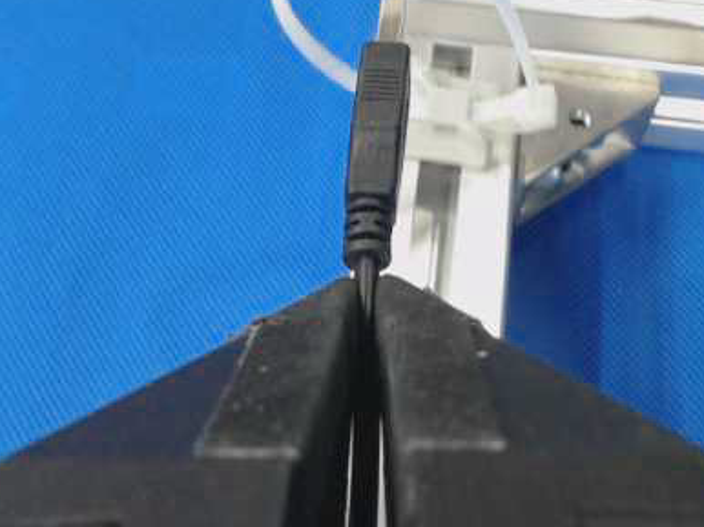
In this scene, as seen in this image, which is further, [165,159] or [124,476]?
[165,159]

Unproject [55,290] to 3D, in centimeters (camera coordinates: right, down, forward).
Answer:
(-5.9, 0.5, 23.7)

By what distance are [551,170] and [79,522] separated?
16.0cm

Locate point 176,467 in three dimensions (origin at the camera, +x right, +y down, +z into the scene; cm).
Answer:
(-1.3, 1.6, 9.1)

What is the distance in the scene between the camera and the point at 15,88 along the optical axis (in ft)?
0.852

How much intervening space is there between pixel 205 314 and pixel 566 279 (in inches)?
2.84

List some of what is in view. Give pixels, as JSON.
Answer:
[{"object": "wire", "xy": [380, 146]}]

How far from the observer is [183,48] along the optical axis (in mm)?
264

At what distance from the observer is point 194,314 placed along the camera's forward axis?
9.22 inches

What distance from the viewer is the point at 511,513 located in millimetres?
83

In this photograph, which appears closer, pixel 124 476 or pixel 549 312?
pixel 124 476

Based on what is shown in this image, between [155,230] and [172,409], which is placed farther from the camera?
[155,230]

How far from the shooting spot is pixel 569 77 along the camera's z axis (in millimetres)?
234

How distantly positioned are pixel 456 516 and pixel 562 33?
16.8cm

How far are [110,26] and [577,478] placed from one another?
20.6cm

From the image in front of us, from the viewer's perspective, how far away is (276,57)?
10.36 inches

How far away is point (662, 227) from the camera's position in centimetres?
24.3

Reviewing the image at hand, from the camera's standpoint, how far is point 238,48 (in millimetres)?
264
